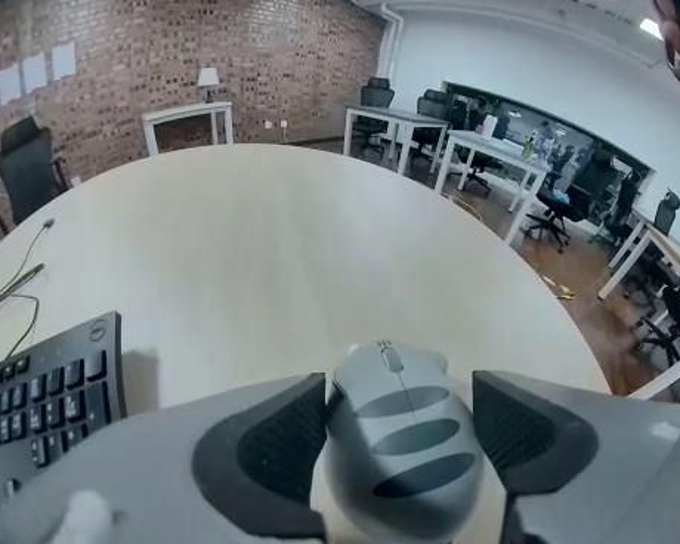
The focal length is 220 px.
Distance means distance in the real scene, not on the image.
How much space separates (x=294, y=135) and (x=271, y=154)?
3170mm

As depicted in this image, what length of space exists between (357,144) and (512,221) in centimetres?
271.5

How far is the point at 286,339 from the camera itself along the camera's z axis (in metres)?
0.146

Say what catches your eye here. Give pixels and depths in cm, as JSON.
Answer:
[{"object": "grey mouse", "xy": [395, 442], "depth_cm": 6.0}]

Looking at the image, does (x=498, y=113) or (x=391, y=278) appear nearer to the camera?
(x=391, y=278)

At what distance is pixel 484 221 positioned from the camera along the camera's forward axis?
186.6 cm

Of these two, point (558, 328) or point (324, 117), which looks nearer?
point (558, 328)

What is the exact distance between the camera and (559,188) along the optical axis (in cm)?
209.5

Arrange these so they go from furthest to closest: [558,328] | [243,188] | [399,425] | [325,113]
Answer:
[325,113]
[243,188]
[558,328]
[399,425]

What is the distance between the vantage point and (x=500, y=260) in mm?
215

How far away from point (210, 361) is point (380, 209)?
0.250 metres

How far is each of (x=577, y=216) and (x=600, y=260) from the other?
2.623 ft

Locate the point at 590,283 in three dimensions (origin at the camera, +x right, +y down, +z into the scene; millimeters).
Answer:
(2206, 131, 1193)

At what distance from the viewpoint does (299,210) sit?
27.4cm

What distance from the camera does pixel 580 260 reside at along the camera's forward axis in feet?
4.651

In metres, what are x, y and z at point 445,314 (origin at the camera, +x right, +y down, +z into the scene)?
(0.083, 0.035, 0.161)

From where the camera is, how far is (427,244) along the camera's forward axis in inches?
9.15

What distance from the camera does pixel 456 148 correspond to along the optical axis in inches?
91.66
